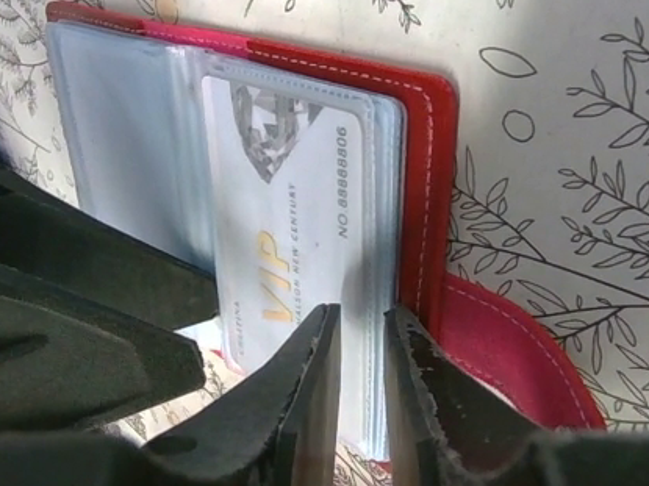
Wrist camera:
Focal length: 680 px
Point (269, 464) nearer to the lens than point (94, 69)? (Y/N)

Y

Point (391, 217) nearer to the lens than point (132, 296)? (Y/N)

Y

Point (197, 158) nearer to the lens than point (241, 64)? (Y/N)

N

Estimate the distance from the camera to point (125, 414). Report lengths in centimetres.

16.1 cm

Checking: how far is point (132, 296) from point (391, 217) (centimetres)?

9.4 cm

Let me check the distance from point (125, 414) to point (94, 69). Report lengths in centimetres.

10.6 cm

